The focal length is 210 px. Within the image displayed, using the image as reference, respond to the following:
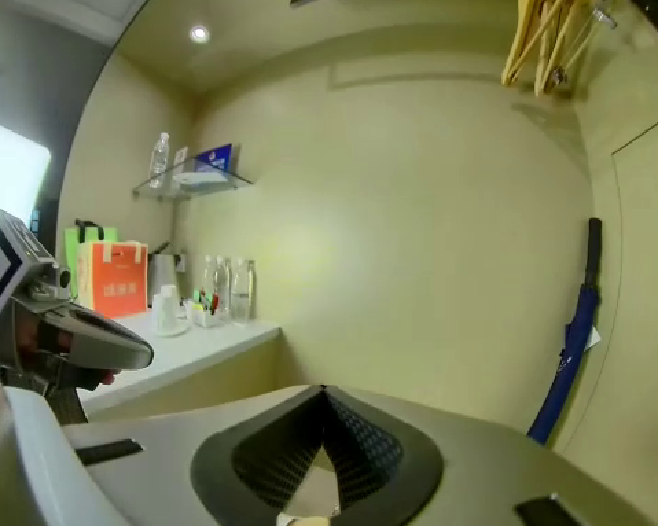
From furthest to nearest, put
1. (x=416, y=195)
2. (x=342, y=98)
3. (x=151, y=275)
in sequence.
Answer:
(x=151, y=275) > (x=342, y=98) > (x=416, y=195)

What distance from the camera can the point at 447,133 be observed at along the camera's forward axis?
472mm

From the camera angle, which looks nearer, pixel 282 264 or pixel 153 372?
pixel 153 372

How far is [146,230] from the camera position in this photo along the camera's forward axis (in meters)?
0.791

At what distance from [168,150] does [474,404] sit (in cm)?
138.3

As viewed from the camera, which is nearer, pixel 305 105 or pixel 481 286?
pixel 481 286

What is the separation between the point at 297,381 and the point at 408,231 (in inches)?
22.81

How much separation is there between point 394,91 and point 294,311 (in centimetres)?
75.0

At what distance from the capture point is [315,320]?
0.607 metres

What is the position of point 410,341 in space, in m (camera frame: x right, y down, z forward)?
(0.212, 0.202, 0.499)

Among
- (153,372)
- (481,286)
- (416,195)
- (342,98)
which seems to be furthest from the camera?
(342,98)

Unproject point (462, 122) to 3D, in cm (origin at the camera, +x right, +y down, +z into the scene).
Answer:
(35.9, -38.5, 45.5)

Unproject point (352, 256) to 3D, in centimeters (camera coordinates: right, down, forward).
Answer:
(6.4, -1.9, 56.7)

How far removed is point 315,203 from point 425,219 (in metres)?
0.314

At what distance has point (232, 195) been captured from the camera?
754 millimetres

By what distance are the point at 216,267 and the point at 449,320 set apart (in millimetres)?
789

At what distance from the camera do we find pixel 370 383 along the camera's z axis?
1.752 ft

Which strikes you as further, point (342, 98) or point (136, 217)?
point (136, 217)

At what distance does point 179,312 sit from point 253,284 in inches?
11.59

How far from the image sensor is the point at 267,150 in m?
0.694

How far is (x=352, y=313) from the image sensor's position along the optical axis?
0.563 m

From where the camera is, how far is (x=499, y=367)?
0.404m

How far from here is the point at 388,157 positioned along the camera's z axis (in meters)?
0.534
